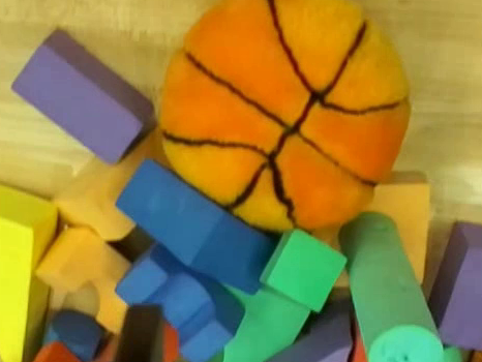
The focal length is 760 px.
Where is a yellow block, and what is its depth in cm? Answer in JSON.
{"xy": [0, 223], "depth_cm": 49.3}
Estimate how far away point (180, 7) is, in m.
0.46
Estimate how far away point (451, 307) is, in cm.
50.4
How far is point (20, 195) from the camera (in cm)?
51.7
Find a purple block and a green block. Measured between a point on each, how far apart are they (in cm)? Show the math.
Purple block: at (69, 84), depth ≈ 45.1 cm
Green block: at (303, 267), depth ≈ 43.6 cm
Offset in the image plane ≈ 17.5 cm
Depth offset = 45.1 - 43.6 = 1.5 cm
Distance = √(offset in the image plane² + depth offset²) = √(17.5² + 1.5²) = 17.6 cm
